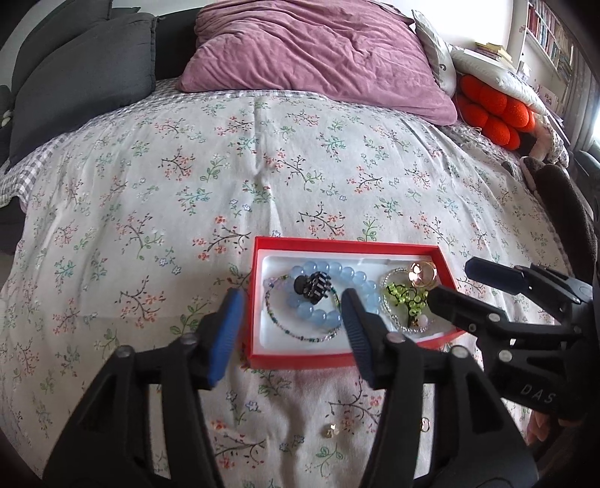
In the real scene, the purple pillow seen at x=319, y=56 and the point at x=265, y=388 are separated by 63.8 cm, point to point.
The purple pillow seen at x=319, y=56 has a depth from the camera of 44.1 cm.
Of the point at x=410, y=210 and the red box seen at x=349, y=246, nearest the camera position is the red box seen at x=349, y=246.
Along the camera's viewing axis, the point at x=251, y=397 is 14.2 cm out.
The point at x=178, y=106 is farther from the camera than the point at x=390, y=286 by 17.6 cm.
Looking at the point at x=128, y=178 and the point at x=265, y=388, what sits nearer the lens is the point at x=265, y=388.
